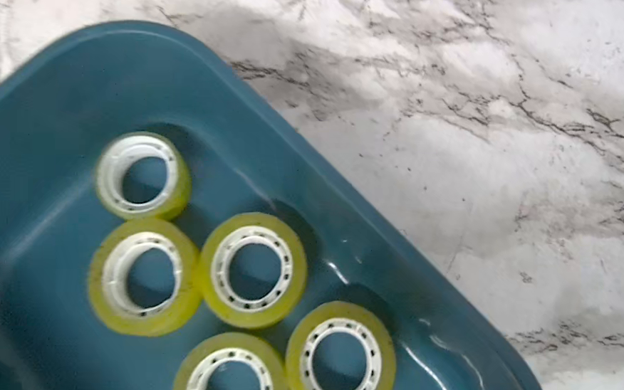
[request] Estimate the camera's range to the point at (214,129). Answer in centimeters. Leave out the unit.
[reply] 24.1
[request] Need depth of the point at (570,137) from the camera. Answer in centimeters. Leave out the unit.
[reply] 25.2
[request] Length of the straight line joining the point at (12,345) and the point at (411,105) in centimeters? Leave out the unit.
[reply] 22.4
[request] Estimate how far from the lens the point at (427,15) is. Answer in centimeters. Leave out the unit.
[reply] 27.7
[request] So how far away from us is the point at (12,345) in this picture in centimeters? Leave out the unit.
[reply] 22.5
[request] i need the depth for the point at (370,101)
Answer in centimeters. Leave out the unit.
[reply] 26.2
